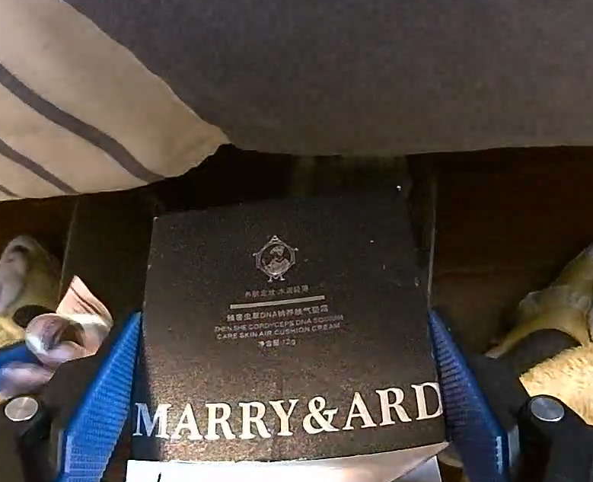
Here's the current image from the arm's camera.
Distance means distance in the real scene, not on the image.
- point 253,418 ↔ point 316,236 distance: 1.9 inches
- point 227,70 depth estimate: 5.3 inches
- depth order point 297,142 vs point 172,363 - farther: Point 297,142
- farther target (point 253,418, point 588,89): Point 588,89
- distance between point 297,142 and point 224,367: 4.2 inches
